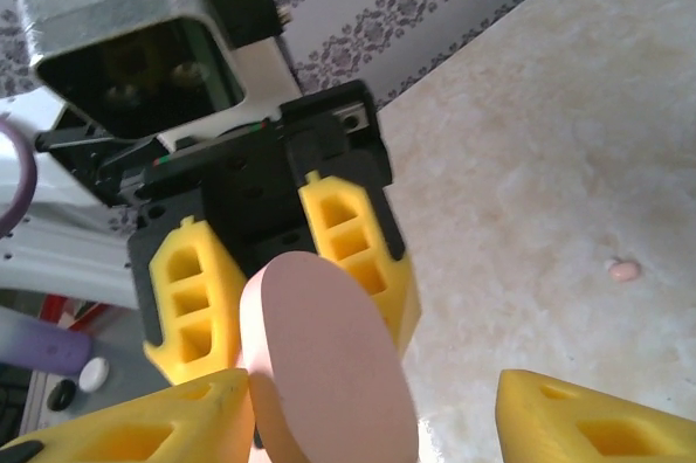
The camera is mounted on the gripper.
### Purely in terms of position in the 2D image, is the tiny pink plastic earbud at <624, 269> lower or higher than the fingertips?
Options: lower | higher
higher

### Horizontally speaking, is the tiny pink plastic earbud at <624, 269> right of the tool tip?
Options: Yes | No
Yes

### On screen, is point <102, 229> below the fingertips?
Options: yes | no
no

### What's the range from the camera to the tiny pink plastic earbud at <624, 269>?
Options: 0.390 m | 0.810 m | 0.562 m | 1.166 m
0.390 m

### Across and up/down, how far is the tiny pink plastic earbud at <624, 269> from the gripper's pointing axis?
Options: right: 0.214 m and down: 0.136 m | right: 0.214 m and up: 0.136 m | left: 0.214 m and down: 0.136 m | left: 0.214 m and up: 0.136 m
right: 0.214 m and down: 0.136 m

